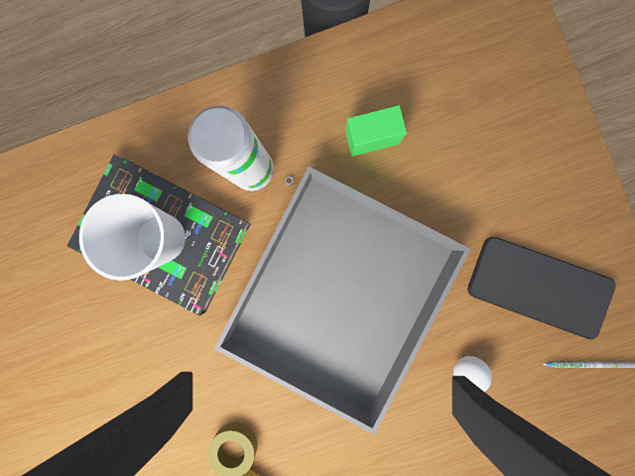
The Euclidean distance from the cup at pixel (x=128, y=237) to the book at pixel (x=198, y=224) measures 3.0 inches.
As for point (x=210, y=31) and the block at pixel (x=375, y=130), the farther away is point (x=210, y=31).
From where the picture was taken, the ball at pixel (x=474, y=371) is about 14.5 inches away.
The distance from the camera to the phone at pixel (x=541, y=288) is 15.6 inches.
In this image, the book at pixel (x=198, y=224) is behind the can at pixel (x=230, y=148) by roughly 4.5 inches.
The distance between the lens and the tray at pixel (x=342, y=299) is 16.0 inches.
When point (x=565, y=30) and the cup at pixel (x=128, y=237) are compared by camera distance, the farther is point (x=565, y=30).
The camera sees point (x=361, y=325) at a depth of 16.0 inches.
